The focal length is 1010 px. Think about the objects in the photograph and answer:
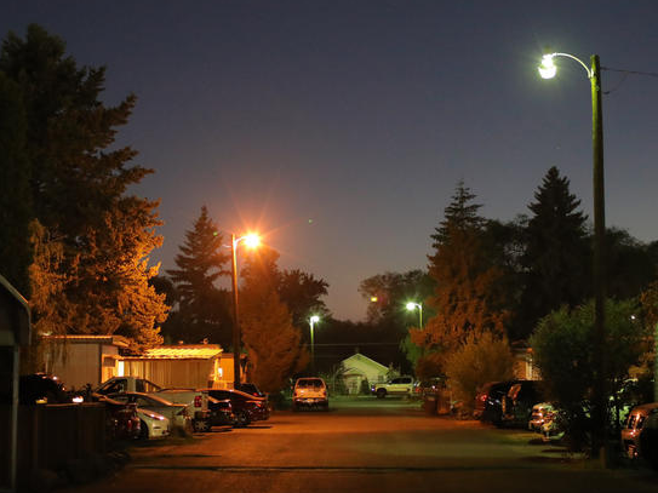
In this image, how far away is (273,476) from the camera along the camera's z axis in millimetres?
16674

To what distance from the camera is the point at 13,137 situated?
2030cm

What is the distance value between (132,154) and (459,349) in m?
17.8

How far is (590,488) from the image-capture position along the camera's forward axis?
597 inches

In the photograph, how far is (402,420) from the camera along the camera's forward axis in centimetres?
3905

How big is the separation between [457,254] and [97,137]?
20091 mm

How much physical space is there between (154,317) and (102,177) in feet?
21.5

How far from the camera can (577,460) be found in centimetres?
1980

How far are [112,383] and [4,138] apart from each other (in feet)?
46.8

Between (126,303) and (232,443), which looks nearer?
(232,443)

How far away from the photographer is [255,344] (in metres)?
54.3

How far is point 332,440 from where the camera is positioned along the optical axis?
26.4 m

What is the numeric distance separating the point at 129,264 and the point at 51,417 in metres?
26.2

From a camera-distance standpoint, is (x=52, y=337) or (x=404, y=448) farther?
(x=52, y=337)

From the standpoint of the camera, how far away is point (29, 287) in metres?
20.1

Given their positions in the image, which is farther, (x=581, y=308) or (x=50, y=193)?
(x=50, y=193)

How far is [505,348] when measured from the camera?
4238 centimetres

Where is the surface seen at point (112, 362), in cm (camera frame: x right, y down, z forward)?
(-854, 459, 3967)

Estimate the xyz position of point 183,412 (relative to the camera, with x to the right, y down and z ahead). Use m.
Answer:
(-4.12, 4.71, 28.48)

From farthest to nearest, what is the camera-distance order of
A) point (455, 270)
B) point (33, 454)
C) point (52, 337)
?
point (455, 270)
point (52, 337)
point (33, 454)

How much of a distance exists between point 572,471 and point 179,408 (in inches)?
527

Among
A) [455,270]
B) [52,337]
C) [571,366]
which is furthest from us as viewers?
[455,270]

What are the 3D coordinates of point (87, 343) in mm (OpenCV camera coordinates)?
(-8819, 3553, 36900)
